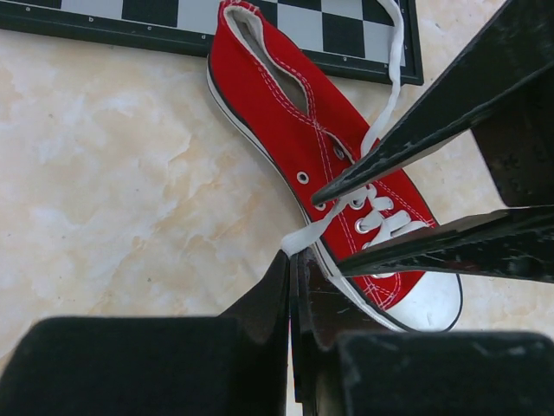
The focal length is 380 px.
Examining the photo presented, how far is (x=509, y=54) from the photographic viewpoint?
93 mm

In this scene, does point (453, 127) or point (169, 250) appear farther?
point (169, 250)

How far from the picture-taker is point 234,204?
0.865 feet

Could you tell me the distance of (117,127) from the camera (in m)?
0.257

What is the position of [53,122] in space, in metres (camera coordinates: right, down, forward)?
(-0.145, -0.055, 0.248)

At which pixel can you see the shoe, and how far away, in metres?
(305,130), 0.208 metres

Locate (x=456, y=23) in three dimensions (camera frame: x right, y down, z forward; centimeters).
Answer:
(17.5, -17.9, 35.2)

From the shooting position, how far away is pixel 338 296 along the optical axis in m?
0.095

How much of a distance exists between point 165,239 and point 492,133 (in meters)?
0.196

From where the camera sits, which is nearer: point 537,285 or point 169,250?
point 169,250

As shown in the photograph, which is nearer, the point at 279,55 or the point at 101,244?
the point at 279,55

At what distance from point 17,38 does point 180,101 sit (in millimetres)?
110

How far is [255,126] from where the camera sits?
0.737ft

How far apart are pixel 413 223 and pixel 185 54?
200 millimetres

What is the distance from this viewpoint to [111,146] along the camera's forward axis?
25.3 centimetres

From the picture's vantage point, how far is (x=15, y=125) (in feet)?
0.796

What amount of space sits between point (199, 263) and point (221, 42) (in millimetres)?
136

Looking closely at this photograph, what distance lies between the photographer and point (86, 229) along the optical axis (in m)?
0.239
